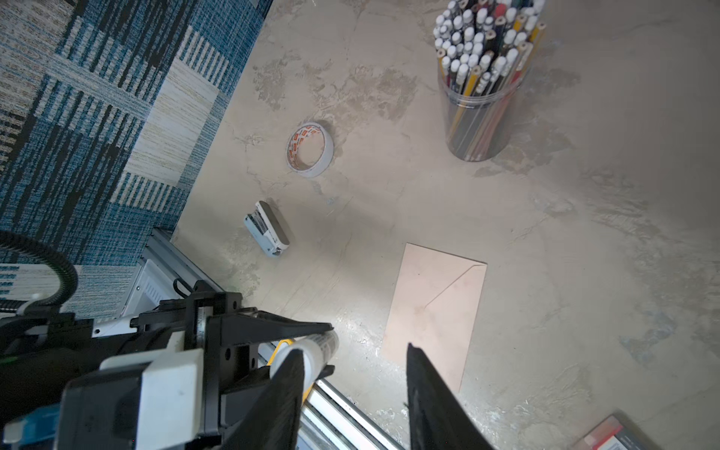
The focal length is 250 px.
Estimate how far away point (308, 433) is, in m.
0.399
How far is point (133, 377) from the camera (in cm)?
10.6
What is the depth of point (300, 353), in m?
0.092
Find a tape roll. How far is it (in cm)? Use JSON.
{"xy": [308, 128], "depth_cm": 47.2}
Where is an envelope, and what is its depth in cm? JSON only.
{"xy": [436, 299], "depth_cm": 35.6}
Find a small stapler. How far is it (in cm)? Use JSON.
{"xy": [261, 222], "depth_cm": 46.8}
